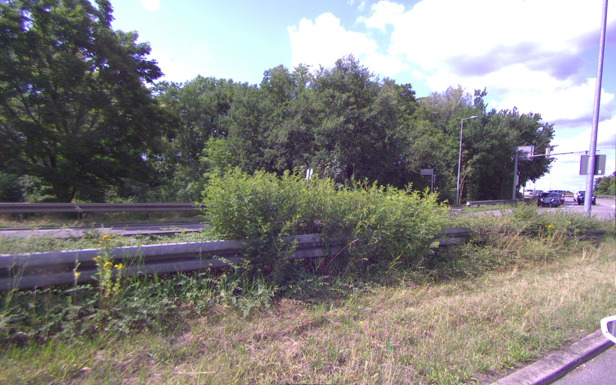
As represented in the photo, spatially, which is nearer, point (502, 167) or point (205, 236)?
point (205, 236)

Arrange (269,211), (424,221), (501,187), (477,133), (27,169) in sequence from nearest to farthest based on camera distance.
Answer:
(269,211) → (424,221) → (27,169) → (477,133) → (501,187)

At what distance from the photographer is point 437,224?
15.9 ft

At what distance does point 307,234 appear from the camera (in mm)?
4078

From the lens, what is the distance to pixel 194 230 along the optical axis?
375 centimetres

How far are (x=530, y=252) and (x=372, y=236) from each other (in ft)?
12.7

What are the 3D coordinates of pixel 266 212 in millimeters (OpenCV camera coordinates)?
(-540, 208, 3845)

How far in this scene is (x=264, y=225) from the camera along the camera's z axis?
3734 millimetres

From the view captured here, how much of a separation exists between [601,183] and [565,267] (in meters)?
99.8

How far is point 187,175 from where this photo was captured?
120 ft

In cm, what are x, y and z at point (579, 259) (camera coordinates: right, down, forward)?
(539, 124, 633)

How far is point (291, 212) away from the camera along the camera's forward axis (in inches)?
156

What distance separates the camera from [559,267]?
5776 mm

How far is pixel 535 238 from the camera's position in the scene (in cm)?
625

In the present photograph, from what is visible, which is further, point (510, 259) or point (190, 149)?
point (190, 149)

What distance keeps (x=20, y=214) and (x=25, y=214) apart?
2.23 m

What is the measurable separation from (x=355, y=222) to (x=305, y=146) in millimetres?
19279

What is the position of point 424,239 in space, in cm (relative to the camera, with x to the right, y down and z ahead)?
(174, 65, 479)

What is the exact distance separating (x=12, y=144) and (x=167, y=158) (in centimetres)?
2229

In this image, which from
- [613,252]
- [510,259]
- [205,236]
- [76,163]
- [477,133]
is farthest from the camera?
[477,133]

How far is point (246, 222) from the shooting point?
3533 mm

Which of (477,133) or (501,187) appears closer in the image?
(477,133)

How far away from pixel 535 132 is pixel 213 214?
59313 millimetres
